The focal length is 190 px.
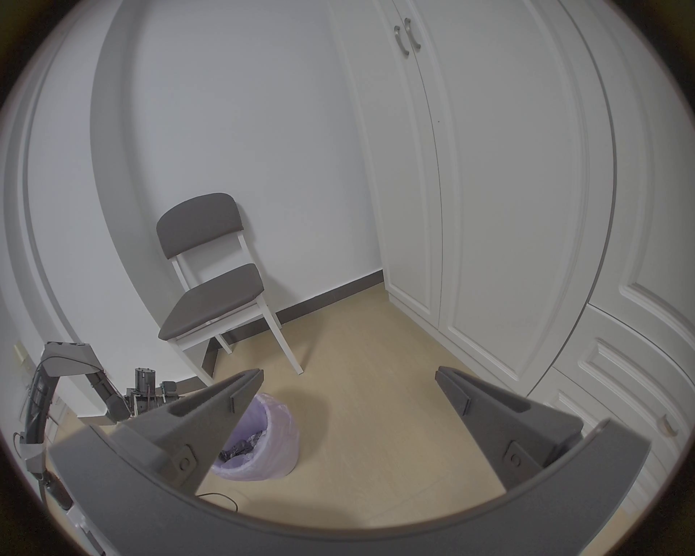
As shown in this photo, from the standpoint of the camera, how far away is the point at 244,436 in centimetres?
39.7

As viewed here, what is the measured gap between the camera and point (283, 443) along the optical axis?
344mm

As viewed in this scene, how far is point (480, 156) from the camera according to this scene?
0.992 feet

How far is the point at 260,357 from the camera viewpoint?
0.857 meters

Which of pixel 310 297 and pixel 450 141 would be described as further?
pixel 310 297

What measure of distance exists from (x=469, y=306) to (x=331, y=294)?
788 millimetres

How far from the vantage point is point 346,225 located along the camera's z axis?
1017 mm

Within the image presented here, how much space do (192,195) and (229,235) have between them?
0.855ft

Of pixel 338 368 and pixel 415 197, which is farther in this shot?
pixel 338 368

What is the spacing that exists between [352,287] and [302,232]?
0.467 metres

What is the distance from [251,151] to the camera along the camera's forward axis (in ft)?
2.277

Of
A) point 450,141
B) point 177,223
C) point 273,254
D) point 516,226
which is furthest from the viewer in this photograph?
point 273,254

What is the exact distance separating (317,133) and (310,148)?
89 millimetres

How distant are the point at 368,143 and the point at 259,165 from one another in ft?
1.628

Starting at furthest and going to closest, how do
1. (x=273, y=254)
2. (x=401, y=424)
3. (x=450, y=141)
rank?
1. (x=273, y=254)
2. (x=401, y=424)
3. (x=450, y=141)

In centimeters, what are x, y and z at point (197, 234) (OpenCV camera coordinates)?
(-64.6, -19.0, 66.3)

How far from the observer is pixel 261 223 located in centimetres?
83.7

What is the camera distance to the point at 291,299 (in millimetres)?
1047

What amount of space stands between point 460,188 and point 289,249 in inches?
31.62

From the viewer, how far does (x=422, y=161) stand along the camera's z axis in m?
0.455

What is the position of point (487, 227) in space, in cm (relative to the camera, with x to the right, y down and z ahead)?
(32.3, -11.7, 36.1)

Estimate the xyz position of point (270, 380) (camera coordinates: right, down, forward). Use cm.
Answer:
(-33.8, 44.7, 72.9)

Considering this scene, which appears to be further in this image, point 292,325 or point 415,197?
point 292,325
